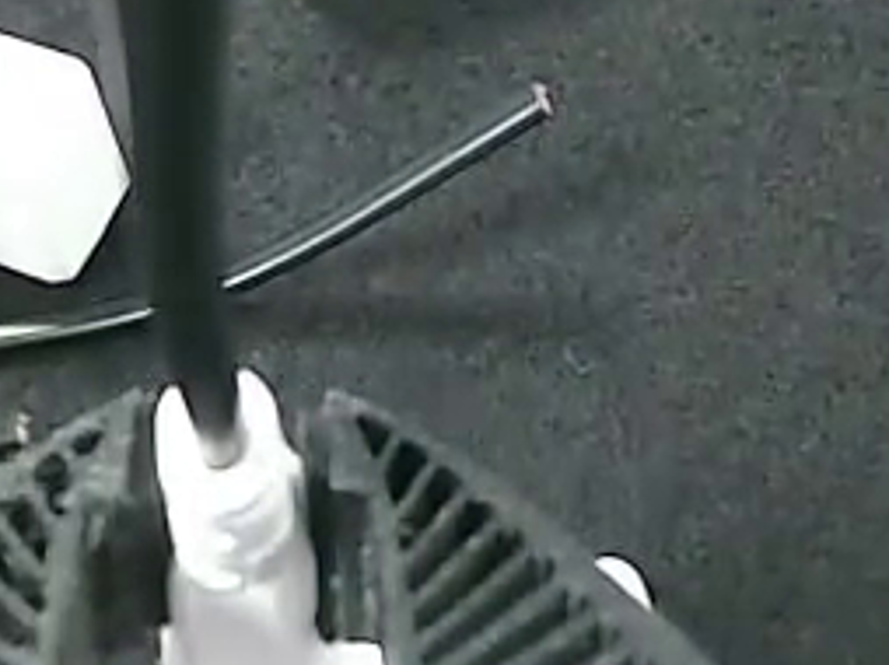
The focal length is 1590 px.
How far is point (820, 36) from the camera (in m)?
0.23
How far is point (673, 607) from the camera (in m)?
0.19
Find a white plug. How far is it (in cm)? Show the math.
Position in the image: (243, 631)
Opposite edges: (169, 579), (311, 557)
Apparent size = √((311 - 169)² + (579 - 557)²) = 144 px
True size ≈ 1.1 cm
Depth = focal length · true size / apparent size = 1590 · 1.1 / 144 = 12.1 cm
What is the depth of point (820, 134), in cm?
22.4
